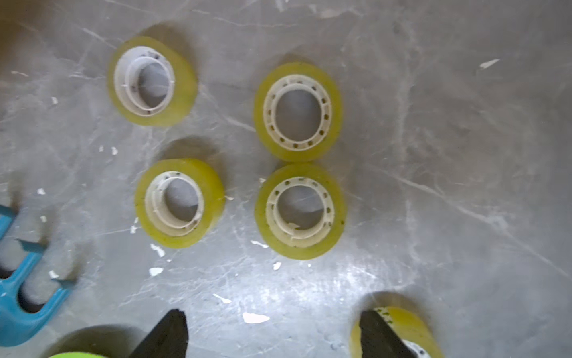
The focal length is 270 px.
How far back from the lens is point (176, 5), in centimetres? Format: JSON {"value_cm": 15.3}
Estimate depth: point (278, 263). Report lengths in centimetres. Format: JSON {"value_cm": 16.7}
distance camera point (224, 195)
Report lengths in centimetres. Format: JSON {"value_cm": 16.5}
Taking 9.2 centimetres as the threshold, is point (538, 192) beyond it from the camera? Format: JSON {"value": true}
